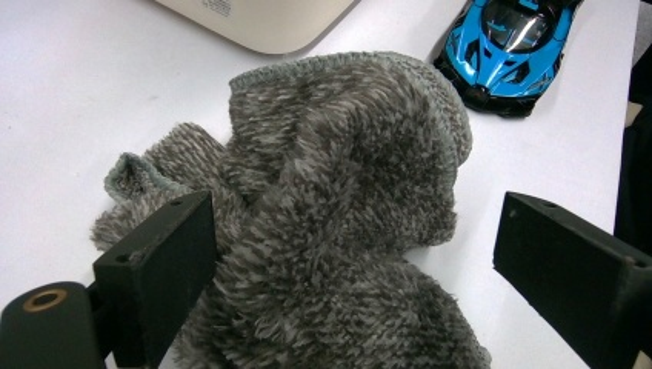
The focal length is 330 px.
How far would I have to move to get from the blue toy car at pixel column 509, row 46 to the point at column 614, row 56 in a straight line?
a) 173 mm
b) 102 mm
b) 102 mm
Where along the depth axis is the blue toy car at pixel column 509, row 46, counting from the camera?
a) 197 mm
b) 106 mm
a) 197 mm
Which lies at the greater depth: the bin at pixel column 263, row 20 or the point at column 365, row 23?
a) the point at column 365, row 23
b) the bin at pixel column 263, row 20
a) the point at column 365, row 23
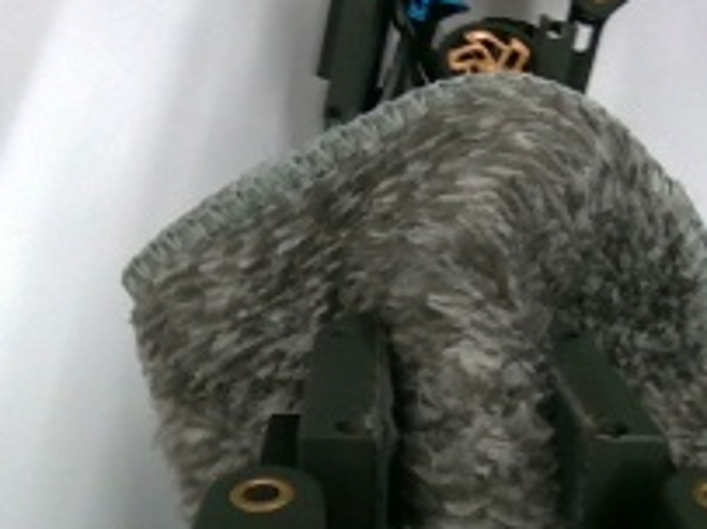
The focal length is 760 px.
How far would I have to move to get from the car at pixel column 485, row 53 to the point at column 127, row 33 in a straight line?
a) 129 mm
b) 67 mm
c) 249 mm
a) 129 mm
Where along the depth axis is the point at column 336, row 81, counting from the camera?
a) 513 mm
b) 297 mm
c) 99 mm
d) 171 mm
d) 171 mm
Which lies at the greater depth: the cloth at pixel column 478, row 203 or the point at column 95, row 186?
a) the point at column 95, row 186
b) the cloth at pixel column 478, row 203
a) the point at column 95, row 186
